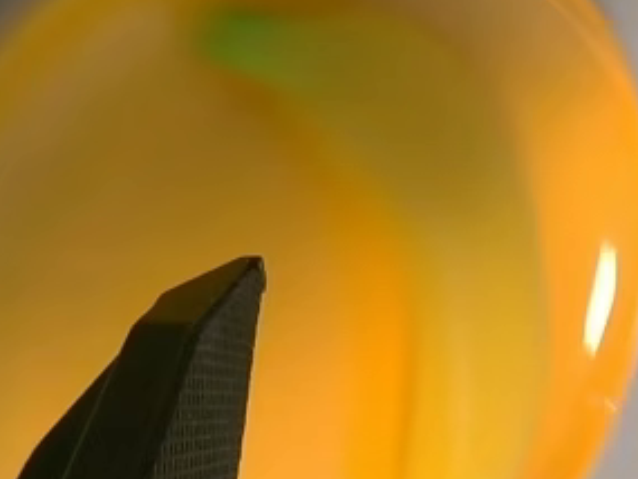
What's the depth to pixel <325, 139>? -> Approx. 18.6 cm
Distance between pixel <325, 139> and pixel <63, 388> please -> Approx. 7.1 cm
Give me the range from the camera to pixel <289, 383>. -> Approx. 20.0 cm
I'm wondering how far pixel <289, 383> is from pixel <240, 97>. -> Approx. 6.5 cm
